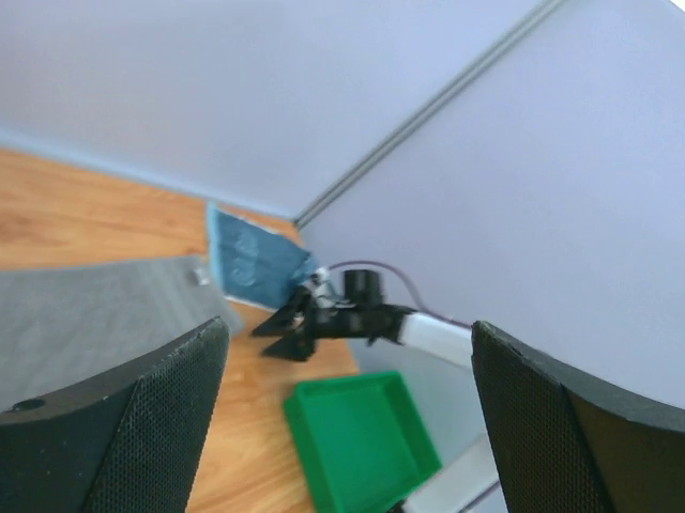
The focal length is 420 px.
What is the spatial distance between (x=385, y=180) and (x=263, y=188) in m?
0.309

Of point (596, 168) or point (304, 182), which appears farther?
point (304, 182)

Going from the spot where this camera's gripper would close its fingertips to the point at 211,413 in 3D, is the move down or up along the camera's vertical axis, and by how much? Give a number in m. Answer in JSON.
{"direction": "down", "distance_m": 0.029}

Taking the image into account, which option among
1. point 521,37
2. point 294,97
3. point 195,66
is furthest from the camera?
point 521,37

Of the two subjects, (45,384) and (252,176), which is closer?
(45,384)

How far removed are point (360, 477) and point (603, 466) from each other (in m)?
0.817

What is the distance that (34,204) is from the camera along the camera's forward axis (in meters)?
0.600

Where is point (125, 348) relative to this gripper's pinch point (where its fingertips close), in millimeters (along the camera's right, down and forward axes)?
(-312, 105, 430)

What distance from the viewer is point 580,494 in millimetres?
76

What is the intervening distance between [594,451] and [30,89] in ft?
2.574

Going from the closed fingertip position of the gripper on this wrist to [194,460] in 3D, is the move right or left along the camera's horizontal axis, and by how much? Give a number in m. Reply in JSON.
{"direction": "left", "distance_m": 0.043}

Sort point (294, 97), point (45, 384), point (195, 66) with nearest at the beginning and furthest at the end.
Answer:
point (45, 384), point (195, 66), point (294, 97)

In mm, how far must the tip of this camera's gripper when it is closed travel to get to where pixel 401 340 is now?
510

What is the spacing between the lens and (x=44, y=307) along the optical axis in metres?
0.525

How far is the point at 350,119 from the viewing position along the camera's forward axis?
3.171 ft

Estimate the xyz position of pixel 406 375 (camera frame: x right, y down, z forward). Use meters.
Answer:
(0.136, 0.281, 1.008)

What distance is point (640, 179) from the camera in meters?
0.769

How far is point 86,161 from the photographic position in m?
0.712

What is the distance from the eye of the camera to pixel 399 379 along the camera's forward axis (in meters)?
0.999

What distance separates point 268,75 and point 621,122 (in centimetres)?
67.7

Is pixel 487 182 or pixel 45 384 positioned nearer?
pixel 45 384

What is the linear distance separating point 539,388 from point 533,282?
84.3 centimetres

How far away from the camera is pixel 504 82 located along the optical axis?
922 mm

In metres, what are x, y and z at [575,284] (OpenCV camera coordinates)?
(0.446, 0.050, 0.821)

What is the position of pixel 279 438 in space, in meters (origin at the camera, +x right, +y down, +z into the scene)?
(-0.118, 0.302, 0.700)

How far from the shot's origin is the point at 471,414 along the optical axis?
36.25 inches

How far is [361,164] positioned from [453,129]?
0.827ft
